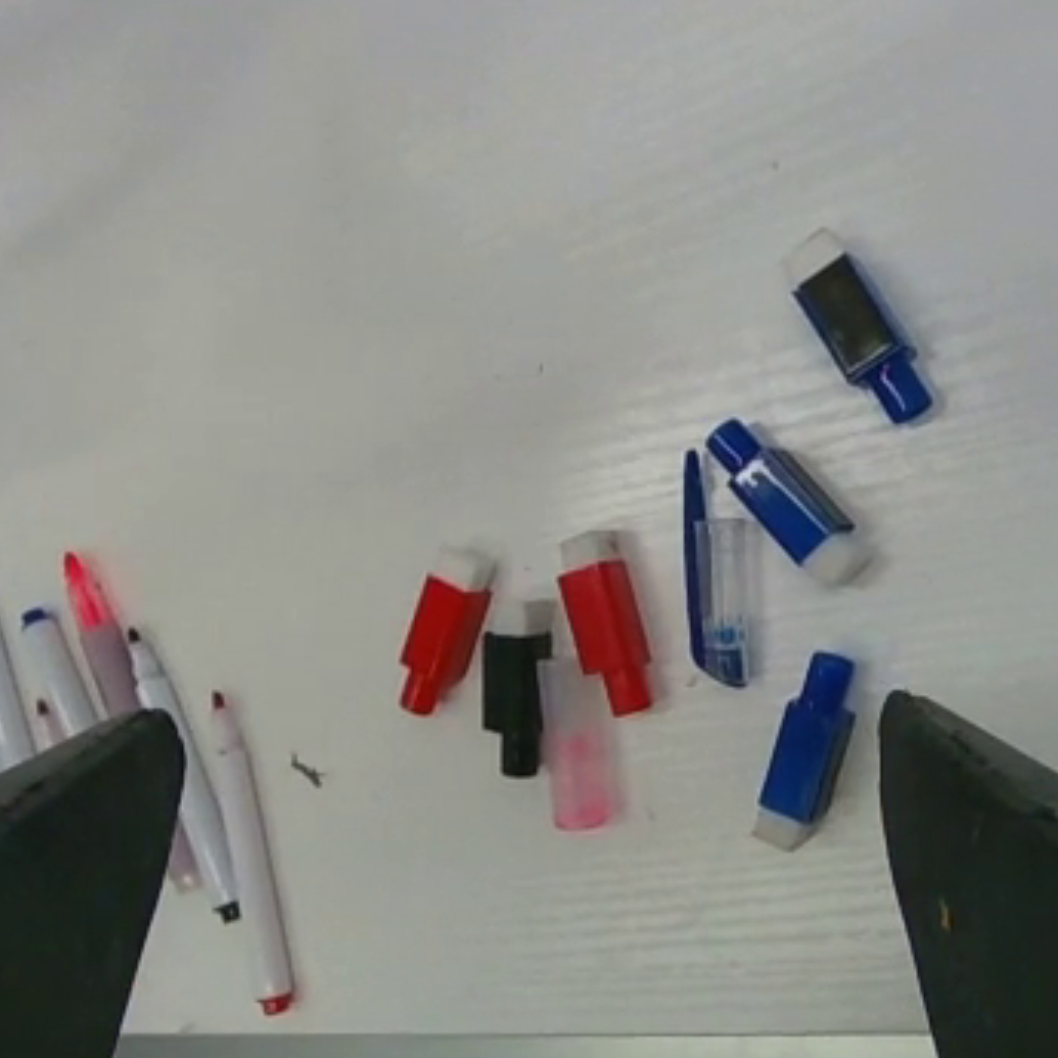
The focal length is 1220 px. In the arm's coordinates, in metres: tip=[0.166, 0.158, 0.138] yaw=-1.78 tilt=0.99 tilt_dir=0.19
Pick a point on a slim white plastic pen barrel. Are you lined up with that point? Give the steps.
Slim white plastic pen barrel: at (265, 930)
Where the gripper would land, going straight down: (823, 675)
Error right in the image ~ -0.159 m
Error up in the image ~ -0.075 m
Image right, in the arm's axes = (cos(yaw), sin(yaw)) = (cos(-1.78), sin(-1.78)) = (-0.208, -0.978)
Image up, in the arm's axes = (-sin(yaw), cos(yaw)) = (0.978, -0.208)
Move = error right * image right + error up * image up = -0.159 * (-0.208, -0.978) + (-0.075) * (0.978, -0.208) = (-0.040, 0.171) m
Target = tip + move = (0.166, 0.158) + (-0.040, 0.171) = (0.126, 0.329) m
Distance to move = sqrt((-0.040)**2 + 0.171**2) = 0.176 m
Lined up (within 0.02 m)? 0.176 >= 0.02, so no
